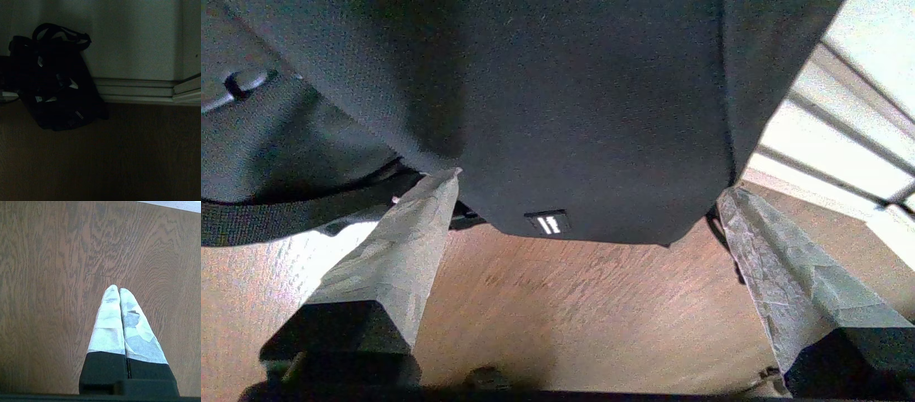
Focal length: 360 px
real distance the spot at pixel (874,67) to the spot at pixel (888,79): 3cm
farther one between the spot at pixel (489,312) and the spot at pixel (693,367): the spot at pixel (693,367)
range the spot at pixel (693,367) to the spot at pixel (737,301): 47cm
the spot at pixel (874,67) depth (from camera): 26cm
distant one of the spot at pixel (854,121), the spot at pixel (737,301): the spot at pixel (737,301)
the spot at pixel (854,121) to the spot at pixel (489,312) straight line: 45cm
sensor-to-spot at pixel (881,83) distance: 27cm
